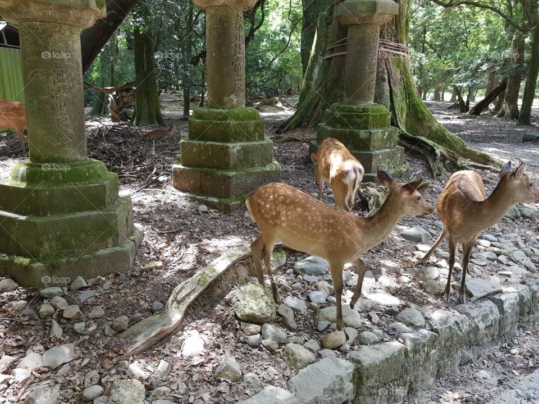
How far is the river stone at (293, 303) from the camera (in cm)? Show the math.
Opposite edges: (282, 300), (306, 311)
Actual size ≈ 21.9 cm
Apparent size = √((306 - 282)² + (311 - 300)²) = 26 px
Focal length ≈ 440 px
Depth = focal length · actual size / apparent size = 440 · 21.9 / 26 = 370.6 cm
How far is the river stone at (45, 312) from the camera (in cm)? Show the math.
Opposite edges: (38, 311), (54, 311)
Actual size ≈ 12.1 cm
Apparent size = 54 - 38 = 16 px
Depth = focal length · actual size / apparent size = 440 · 12.1 / 16 = 332.8 cm
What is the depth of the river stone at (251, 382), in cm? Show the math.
Opposite edges: (242, 381), (260, 381)
Actual size ≈ 11.5 cm
Apparent size = 260 - 242 = 18 px
Depth = focal length · actual size / apparent size = 440 · 11.5 / 18 = 281.1 cm
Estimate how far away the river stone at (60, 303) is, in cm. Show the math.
Opposite edges: (50, 302), (67, 302)
Actual size ≈ 13.3 cm
Apparent size = 67 - 50 = 17 px
Depth = focal length · actual size / apparent size = 440 · 13.3 / 17 = 344.2 cm
